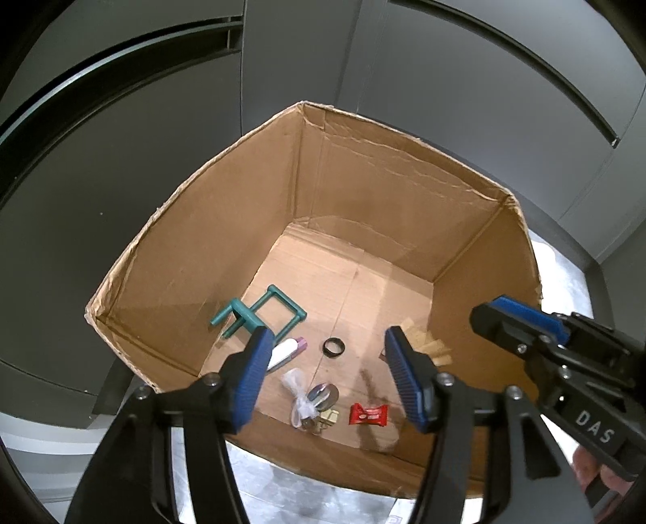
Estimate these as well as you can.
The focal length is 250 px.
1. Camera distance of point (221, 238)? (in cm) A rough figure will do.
21 centimeters.
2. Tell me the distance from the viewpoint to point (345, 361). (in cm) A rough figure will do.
30 centimeters.
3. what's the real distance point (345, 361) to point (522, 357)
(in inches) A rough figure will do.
9 inches.
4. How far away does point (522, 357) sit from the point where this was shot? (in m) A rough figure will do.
0.09 meters.
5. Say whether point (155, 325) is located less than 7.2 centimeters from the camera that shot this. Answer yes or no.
No.
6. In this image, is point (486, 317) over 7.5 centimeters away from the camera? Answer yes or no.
Yes.
